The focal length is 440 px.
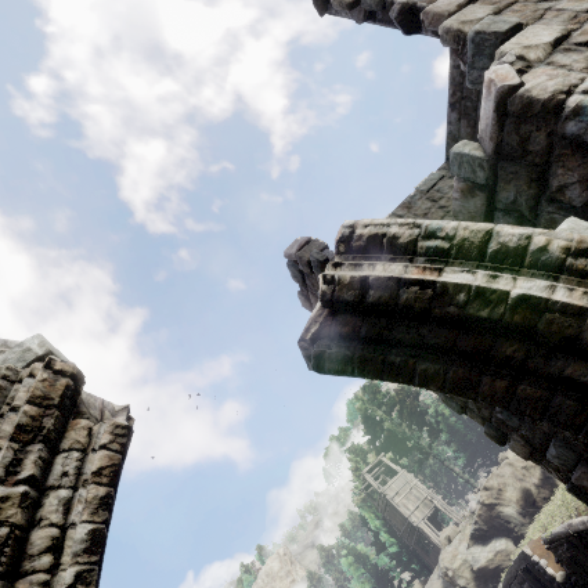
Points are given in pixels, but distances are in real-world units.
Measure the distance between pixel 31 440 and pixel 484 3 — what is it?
5620mm

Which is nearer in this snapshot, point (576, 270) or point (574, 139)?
point (576, 270)

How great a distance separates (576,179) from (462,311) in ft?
7.02

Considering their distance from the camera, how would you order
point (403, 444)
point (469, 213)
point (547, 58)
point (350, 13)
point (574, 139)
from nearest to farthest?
point (574, 139) → point (547, 58) → point (469, 213) → point (350, 13) → point (403, 444)

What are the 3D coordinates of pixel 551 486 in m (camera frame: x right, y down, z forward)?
(16.48, 12.18, 29.65)

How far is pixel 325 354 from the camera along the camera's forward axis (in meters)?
2.60

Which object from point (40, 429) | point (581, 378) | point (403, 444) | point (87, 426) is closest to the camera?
point (581, 378)

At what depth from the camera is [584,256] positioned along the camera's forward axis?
210 centimetres

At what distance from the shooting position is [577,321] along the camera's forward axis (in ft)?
6.73

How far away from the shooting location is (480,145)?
409 centimetres

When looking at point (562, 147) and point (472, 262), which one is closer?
point (472, 262)

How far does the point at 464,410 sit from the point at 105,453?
6703mm

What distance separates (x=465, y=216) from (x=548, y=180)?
99 cm

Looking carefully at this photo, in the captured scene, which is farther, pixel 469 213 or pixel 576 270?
pixel 469 213

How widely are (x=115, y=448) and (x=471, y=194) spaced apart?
12.5 feet

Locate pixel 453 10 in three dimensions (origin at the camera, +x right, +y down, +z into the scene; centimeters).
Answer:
(169, -304, 455)

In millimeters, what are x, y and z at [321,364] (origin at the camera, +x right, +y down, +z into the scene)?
(160, 403, 2638)

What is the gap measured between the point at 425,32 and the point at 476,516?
102 ft

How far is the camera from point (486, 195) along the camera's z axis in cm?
426

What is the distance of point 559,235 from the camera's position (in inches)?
85.1

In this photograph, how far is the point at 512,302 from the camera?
2.16 m

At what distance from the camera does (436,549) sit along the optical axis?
3741 cm

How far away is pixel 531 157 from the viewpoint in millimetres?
3668
